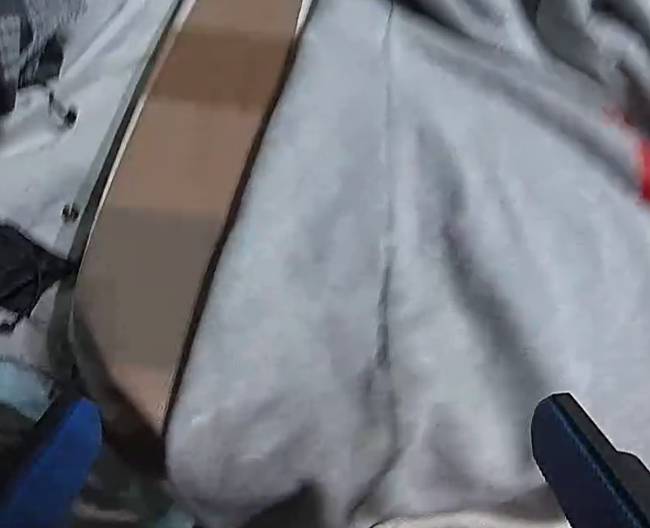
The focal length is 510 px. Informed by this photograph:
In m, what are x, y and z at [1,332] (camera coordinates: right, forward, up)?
(-0.155, 0.207, -0.034)

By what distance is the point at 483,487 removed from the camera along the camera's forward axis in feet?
0.48

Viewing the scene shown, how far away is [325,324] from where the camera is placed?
6.88 inches

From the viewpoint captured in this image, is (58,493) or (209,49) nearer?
(58,493)

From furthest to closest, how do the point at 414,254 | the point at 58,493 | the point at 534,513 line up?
1. the point at 414,254
2. the point at 534,513
3. the point at 58,493

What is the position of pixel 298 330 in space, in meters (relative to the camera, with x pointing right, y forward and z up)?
(-0.009, 0.172, -0.023)

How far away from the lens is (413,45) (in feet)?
0.86

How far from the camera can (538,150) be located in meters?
0.24

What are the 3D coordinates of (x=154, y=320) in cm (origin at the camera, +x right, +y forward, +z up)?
(-6.2, 17.8, -2.1)

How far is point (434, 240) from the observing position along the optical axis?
0.20m

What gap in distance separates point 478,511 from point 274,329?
9.2 centimetres

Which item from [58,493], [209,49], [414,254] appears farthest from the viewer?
[209,49]

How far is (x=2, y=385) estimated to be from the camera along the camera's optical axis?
197 mm

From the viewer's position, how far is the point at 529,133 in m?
0.24

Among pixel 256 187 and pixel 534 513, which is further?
pixel 256 187

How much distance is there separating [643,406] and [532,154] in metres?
0.13

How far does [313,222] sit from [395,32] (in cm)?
14.2

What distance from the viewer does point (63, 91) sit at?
0.25m

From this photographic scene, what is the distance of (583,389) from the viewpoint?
171 millimetres

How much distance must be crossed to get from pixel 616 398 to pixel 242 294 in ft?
0.49

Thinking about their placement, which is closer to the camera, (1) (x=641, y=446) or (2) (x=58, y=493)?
(2) (x=58, y=493)

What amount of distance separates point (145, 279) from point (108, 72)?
152mm

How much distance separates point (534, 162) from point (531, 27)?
0.10 metres
